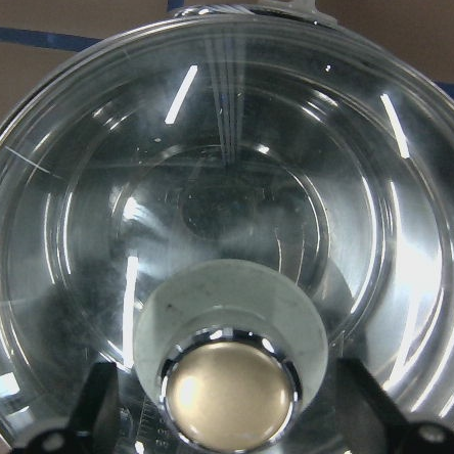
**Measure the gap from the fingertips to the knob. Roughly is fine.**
17mm.

